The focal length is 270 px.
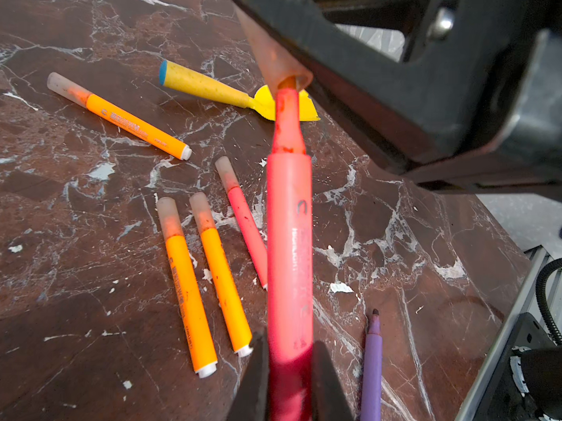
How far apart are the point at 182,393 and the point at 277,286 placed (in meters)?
0.154

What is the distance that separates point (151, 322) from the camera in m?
0.197

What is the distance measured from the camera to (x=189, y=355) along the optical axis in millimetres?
197

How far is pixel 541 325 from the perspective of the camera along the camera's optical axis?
1.227 ft

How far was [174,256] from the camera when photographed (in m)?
0.214

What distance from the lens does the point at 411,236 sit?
1.189ft

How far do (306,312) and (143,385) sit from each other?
15.8 cm

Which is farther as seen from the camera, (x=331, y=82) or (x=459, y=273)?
(x=459, y=273)

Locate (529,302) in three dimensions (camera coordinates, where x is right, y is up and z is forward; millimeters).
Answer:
(381, -132, 395)

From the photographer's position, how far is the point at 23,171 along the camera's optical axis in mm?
213

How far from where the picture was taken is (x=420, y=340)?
11.05 inches

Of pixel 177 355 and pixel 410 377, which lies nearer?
pixel 177 355

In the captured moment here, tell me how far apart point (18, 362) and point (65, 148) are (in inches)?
6.07

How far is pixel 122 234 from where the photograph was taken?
21.9cm

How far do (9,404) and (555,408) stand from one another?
1.467 ft

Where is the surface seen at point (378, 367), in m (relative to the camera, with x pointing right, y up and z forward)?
(0.086, -0.129, 0.233)
